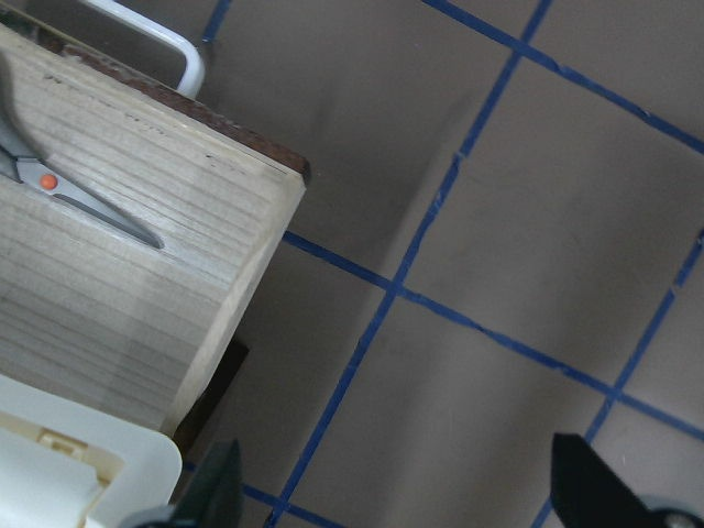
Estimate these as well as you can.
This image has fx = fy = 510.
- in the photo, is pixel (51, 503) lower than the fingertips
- yep
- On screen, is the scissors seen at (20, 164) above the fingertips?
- yep
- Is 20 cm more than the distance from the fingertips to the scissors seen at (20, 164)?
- nope
